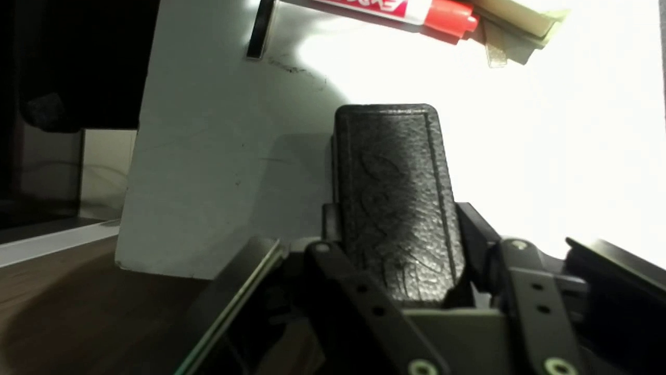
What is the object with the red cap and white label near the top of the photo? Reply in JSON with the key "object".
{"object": "marker"}
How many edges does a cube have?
Twelve edges
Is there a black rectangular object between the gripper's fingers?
Yes, a black rectangular object is between the gripper's fingers.
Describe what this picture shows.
A robot gripper is at a dark, textured rectangular object over a brightly lit white surface, with a few other items along the top edge.
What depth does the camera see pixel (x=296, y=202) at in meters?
0.222 meters
